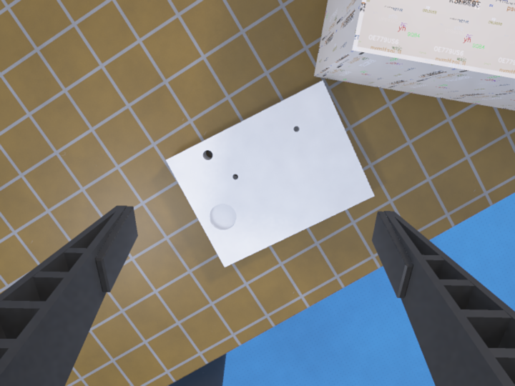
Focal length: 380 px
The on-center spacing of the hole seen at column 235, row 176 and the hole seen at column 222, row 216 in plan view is 0.046 m.
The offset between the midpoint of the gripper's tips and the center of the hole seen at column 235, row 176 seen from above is 0.034 m.
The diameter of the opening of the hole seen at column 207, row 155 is 0.011 m.
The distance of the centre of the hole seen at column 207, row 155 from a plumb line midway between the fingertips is 0.050 m.
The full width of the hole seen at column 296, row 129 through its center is 0.006 m.
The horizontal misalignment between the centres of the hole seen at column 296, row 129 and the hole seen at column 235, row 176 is 0.082 m.
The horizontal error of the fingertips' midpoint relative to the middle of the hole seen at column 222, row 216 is 0.079 m.
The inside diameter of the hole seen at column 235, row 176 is 0.006 m.
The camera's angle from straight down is 11 degrees.
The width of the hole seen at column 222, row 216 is 0.030 m.
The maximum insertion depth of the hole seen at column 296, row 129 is 0.012 m.
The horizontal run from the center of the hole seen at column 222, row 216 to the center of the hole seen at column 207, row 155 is 0.069 m.
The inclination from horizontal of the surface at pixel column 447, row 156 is 0 degrees.
